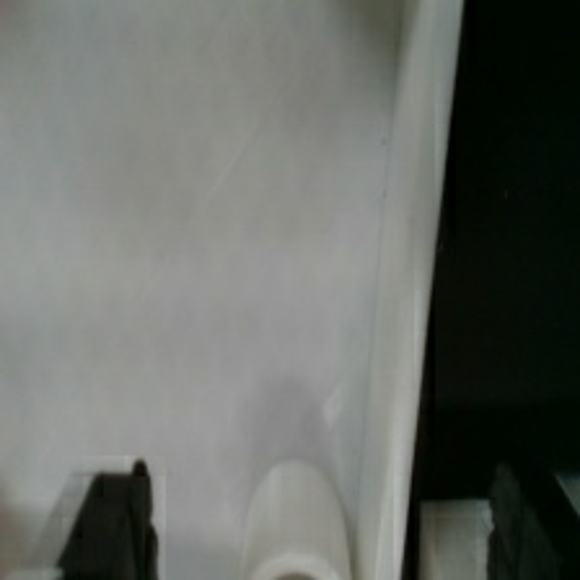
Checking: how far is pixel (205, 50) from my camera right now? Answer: 11.2 cm
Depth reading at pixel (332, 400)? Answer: 12.8 cm
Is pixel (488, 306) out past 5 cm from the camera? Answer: Yes
